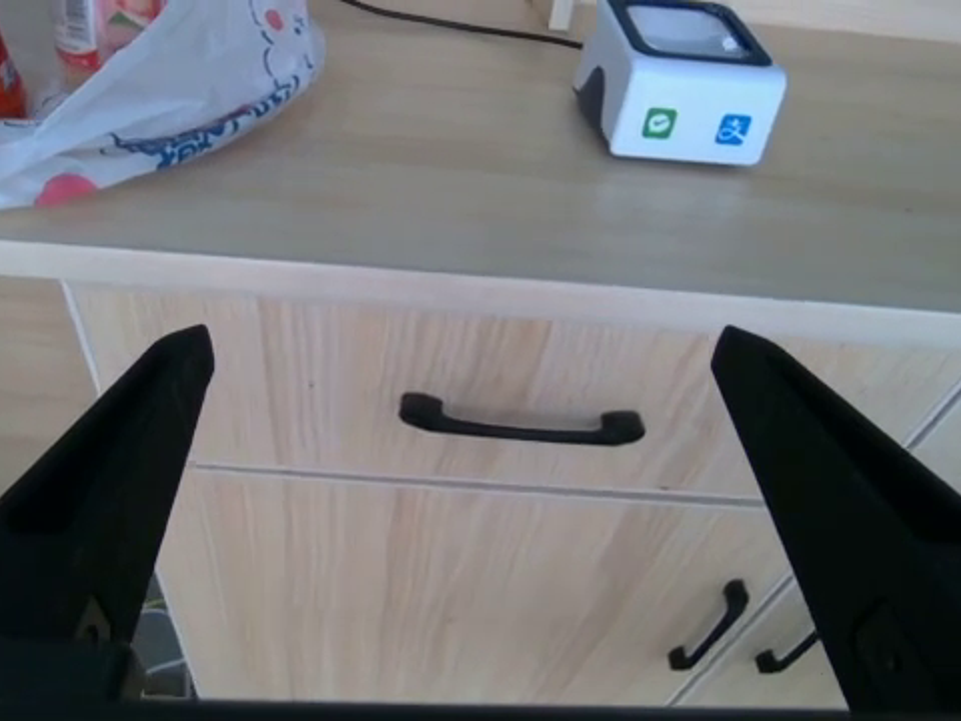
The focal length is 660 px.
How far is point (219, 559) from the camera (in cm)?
45.4
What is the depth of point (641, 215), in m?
0.350
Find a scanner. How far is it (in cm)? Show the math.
Position in the image: (681, 97)
Edges: (576, 72), (786, 89)
Span in the image = √((786 − 576)² + (89 − 72)²) = 211 px
Physical span ≈ 12.8 cm
Distance = focal length × physical span ÷ span in the image = 660 × 12.8 ÷ 211 = 40.0 cm
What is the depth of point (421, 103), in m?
0.432
